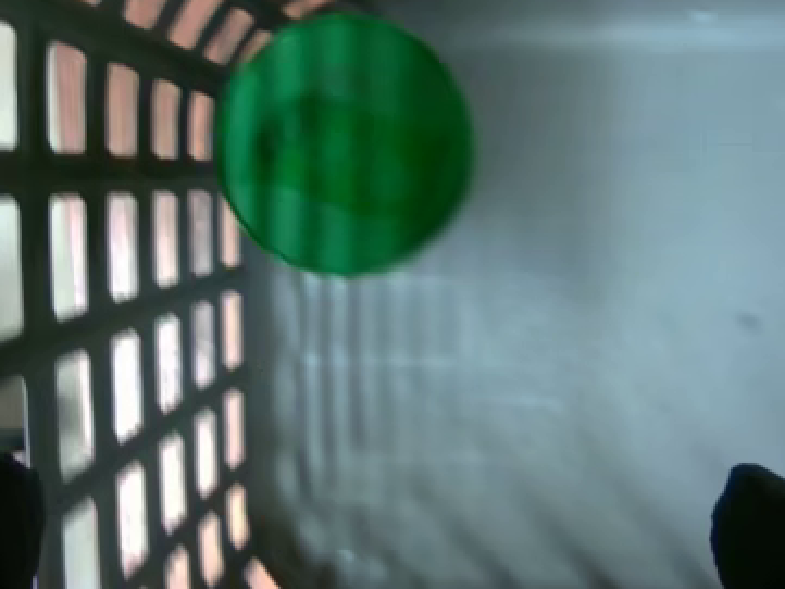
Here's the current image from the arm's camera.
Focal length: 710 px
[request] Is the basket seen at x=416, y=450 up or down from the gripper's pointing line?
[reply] down
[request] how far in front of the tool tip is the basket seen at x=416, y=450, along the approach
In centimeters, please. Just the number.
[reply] 13.9
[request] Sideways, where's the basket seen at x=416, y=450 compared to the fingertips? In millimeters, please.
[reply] right by 17
